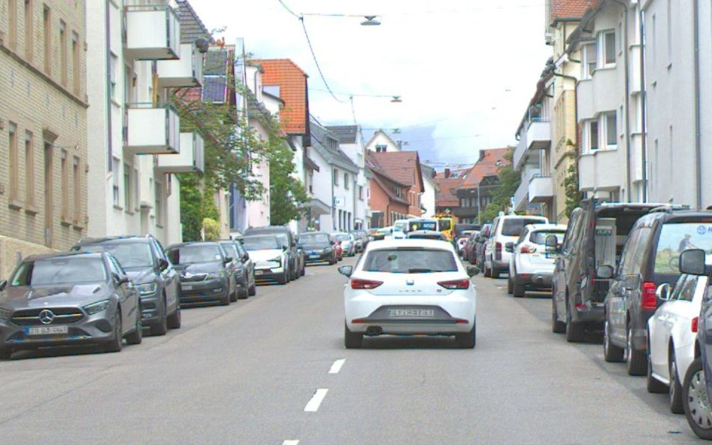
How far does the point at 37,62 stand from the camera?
181ft

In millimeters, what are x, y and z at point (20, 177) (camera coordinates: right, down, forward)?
(-6810, -917, 52743)

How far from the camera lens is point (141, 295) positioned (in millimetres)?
36653

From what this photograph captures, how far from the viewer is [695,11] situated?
61339 millimetres

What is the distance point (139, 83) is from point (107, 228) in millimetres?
9473

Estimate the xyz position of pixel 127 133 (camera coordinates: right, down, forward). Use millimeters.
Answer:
(-6218, -2412, 70569)

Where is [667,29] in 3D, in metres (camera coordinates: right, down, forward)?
(8.38, -5.17, 69.31)

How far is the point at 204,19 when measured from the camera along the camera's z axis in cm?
7626

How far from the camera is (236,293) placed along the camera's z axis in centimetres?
5706

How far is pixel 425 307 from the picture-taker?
3289cm

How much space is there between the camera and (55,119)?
5682cm

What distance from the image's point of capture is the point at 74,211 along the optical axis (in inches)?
2363

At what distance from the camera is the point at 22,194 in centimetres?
5273
